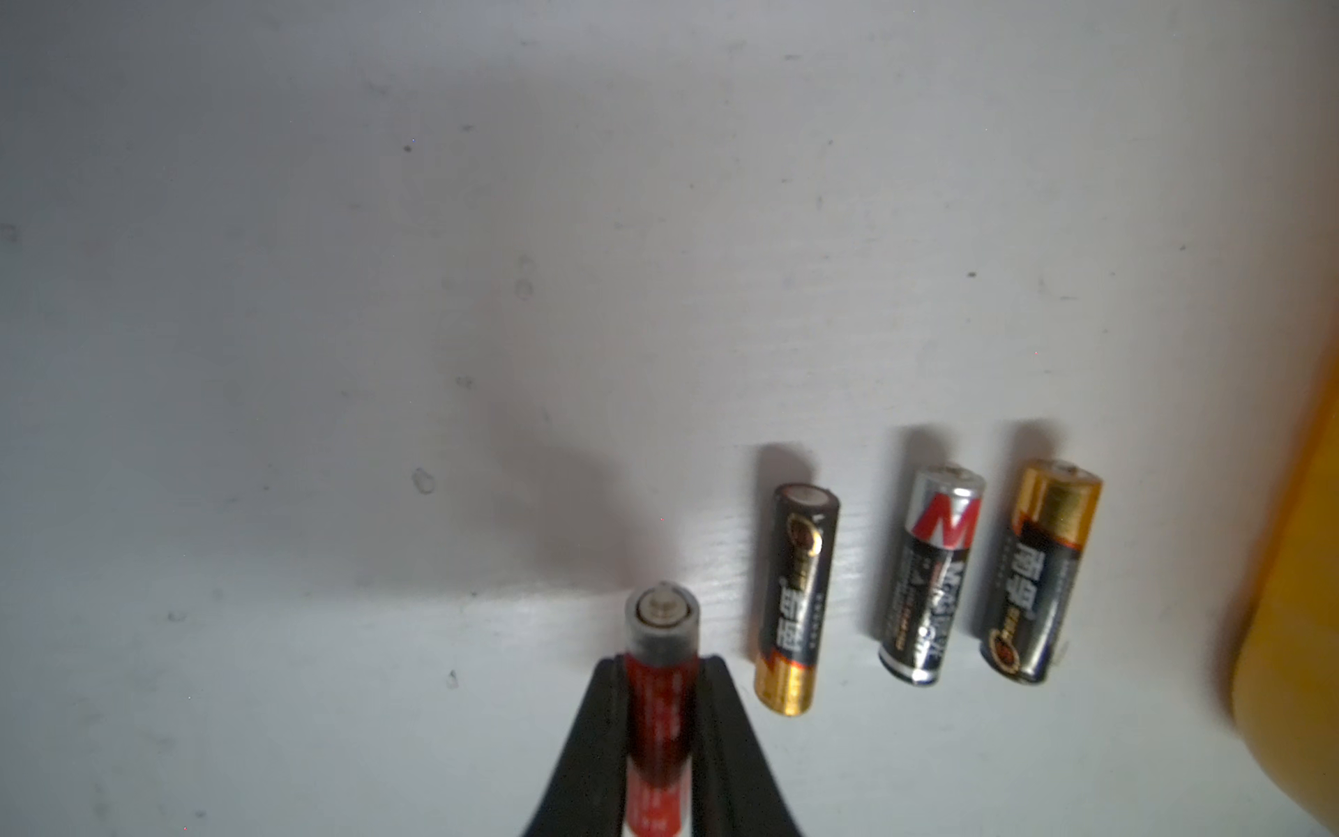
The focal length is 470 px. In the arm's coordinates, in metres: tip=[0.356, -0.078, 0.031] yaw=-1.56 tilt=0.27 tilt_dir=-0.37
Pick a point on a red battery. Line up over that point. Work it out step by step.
Red battery: at (662, 626)
Where the gripper would land: (663, 676)
Gap right in the picture ≈ -0.002 m
Gap up in the picture ≈ 0.019 m
Picture right, in the arm's axes = (cos(yaw), sin(yaw)) = (cos(-1.56), sin(-1.56)) = (0.011, -1.000)
Picture up, in the arm's axes = (-sin(yaw), cos(yaw)) = (1.000, 0.011)
Move = gap right * picture right + gap up * picture up = -0.002 * (0.011, -1.000) + 0.019 * (1.000, 0.011) = (0.019, 0.002) m
New position = tip + move = (0.356, -0.078) + (0.019, 0.002) = (0.375, -0.076) m
Length of the move = sqrt(0.019^2 + 0.002^2) = 0.019 m
Lined up before the move (within 0.02 m)? 0.019 < 0.02, so yes
